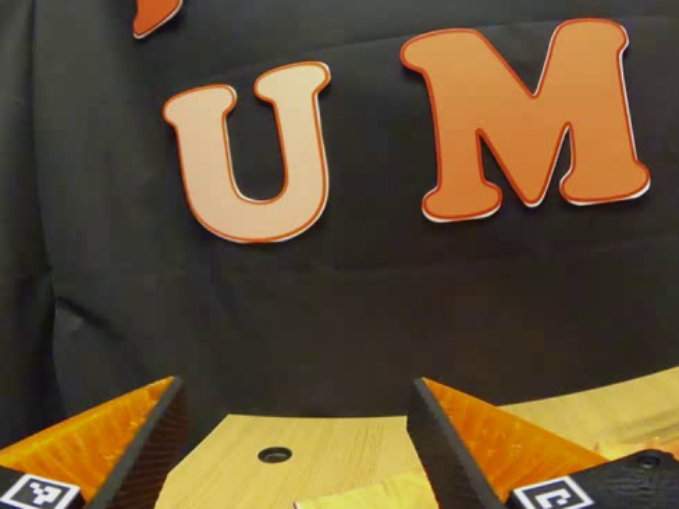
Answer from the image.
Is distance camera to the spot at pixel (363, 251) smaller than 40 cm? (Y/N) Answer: N.
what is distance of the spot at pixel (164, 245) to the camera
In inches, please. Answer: 31.6 in.
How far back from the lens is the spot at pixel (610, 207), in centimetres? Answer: 63.7 cm.
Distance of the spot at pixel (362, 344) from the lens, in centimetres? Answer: 78.5 cm.
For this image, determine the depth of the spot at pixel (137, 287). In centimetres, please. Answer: 78.6 cm.
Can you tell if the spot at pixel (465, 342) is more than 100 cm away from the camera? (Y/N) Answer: N.
